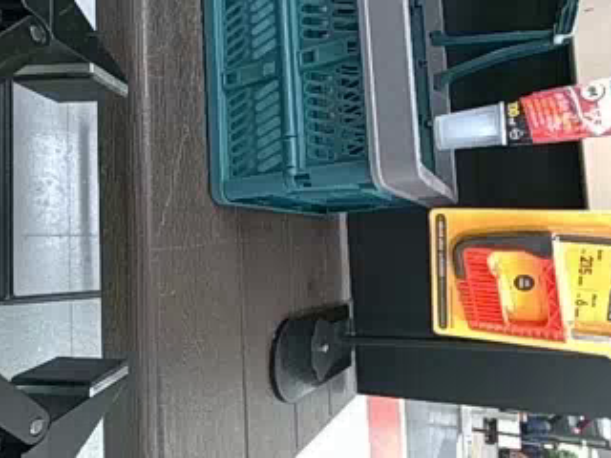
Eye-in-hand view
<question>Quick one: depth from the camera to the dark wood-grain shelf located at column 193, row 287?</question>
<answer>Looks like 28.5 cm.</answer>
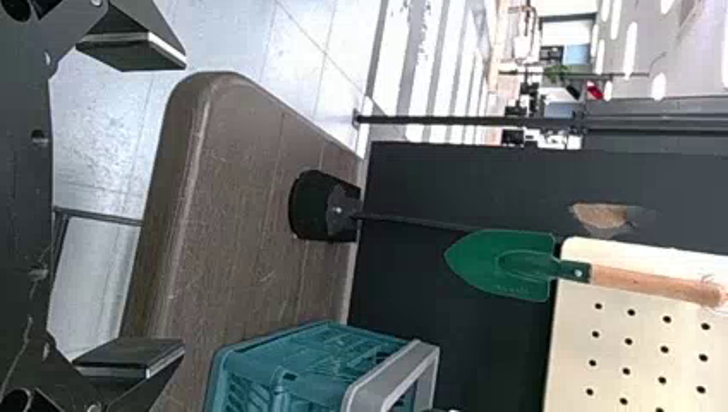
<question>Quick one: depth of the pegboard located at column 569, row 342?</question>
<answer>Looks like 39.1 cm.</answer>
